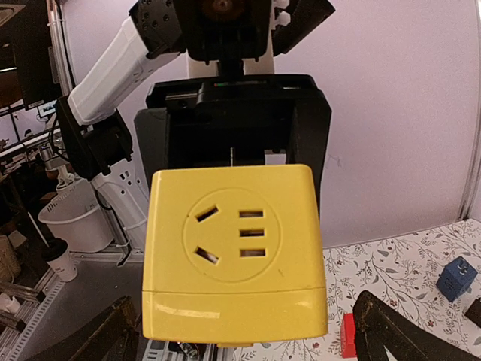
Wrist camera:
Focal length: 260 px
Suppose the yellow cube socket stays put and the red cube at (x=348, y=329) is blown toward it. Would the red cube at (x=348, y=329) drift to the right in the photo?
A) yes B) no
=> B)
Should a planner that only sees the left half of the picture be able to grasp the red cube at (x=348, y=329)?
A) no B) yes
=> A)
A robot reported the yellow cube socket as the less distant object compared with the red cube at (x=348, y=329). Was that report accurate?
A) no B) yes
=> B)
